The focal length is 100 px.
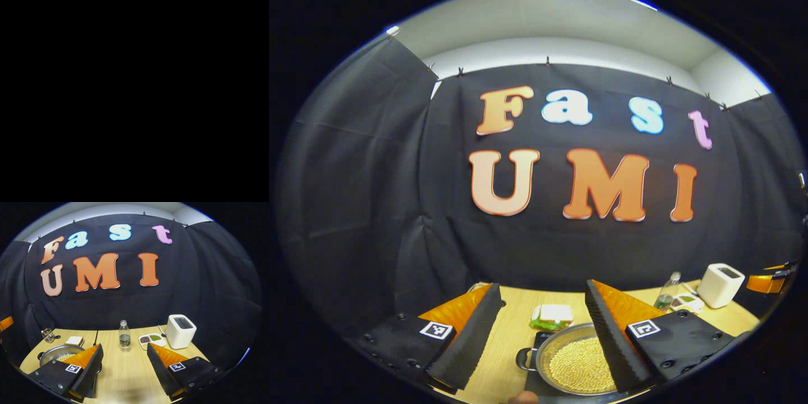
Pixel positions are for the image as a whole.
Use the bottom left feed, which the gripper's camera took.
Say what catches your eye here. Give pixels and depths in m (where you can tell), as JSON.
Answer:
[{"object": "water bottle", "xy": [125, 338]}, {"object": "handle", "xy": [40, 356]}, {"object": "pot", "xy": [61, 352], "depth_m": 0.281}, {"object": "wooden table", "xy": [123, 372], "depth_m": 0.303}, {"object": "glass cup", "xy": [47, 335]}, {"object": "plate", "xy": [82, 342], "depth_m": 0.476}]

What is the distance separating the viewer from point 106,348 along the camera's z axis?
0.46 m

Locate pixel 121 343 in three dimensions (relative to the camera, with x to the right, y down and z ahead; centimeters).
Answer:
(-6.4, 23.5, 42.7)

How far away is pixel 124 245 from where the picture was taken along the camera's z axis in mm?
572

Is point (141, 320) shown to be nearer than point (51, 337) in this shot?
No

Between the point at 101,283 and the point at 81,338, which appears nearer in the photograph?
the point at 81,338

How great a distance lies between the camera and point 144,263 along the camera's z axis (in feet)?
2.11

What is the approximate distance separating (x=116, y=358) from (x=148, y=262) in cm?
74.3

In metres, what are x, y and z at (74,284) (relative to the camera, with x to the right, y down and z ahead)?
(-0.444, -0.162, 0.583)

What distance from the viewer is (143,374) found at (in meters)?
0.29

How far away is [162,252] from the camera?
0.64 metres

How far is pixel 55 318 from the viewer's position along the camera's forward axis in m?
0.62

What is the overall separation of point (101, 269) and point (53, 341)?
0.70 metres

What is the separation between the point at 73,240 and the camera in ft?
1.52

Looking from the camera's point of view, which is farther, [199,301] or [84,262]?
[199,301]

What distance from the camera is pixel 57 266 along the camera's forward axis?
1.611 feet

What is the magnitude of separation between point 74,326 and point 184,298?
102.9 cm

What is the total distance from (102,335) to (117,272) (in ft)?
1.73
